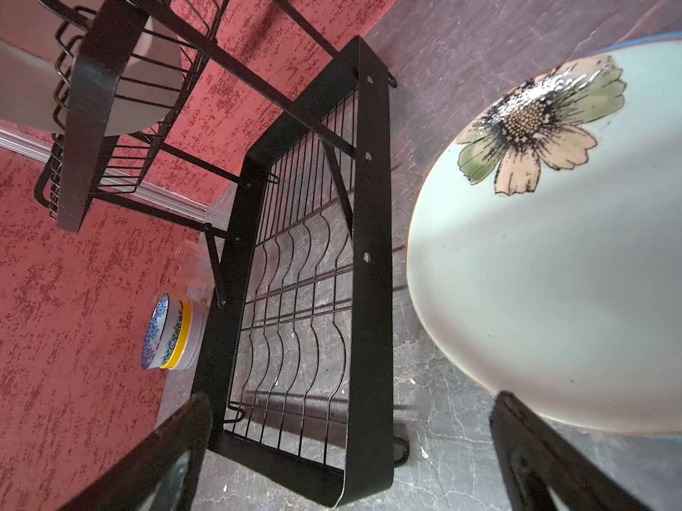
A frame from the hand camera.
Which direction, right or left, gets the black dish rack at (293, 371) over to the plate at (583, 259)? right
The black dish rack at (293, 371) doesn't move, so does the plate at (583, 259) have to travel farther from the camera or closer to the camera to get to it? farther
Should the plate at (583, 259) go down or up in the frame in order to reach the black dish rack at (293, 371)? down
